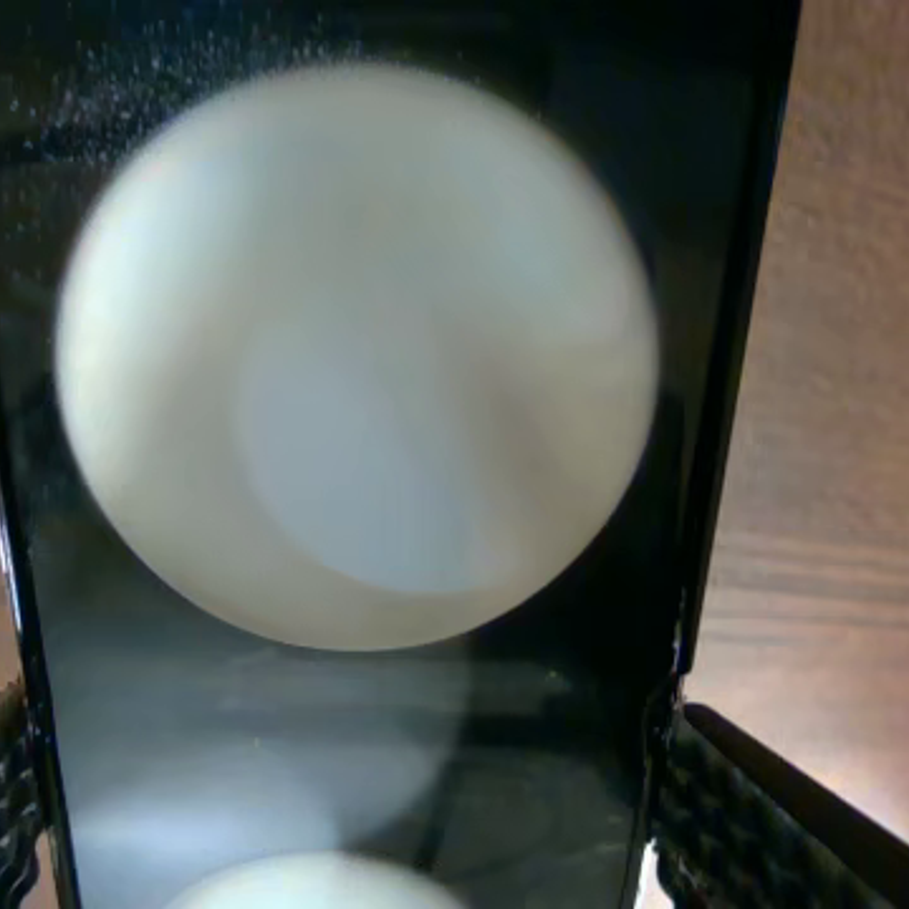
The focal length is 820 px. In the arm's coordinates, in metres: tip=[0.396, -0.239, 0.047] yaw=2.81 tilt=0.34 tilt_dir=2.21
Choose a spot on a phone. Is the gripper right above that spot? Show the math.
Phone: at (450, 758)
Where the gripper would land: (356, 745)
Error right in the picture ≈ 0.009 m
Error up in the picture ≈ 0.003 m
Picture right, in the arm's axes = (cos(yaw), sin(yaw)) = (cos(2.81), sin(2.81)) = (-0.946, 0.326)
Picture up, in the arm's axes = (-sin(yaw), cos(yaw)) = (-0.326, -0.946)
Move = error right × picture right + error up × picture up = 0.009 × (-0.946, 0.326) + 0.003 × (-0.326, -0.946) = (-0.009, 0.000) m
Goal = tip + move = (0.396, -0.239) + (-0.009, 0.000) = (0.387, -0.239) m
Distance to move = √((-0.009)² + 0.000²) = 0.009 m
Lined up (within 0.02 m)? 0.009 < 0.02, so yes
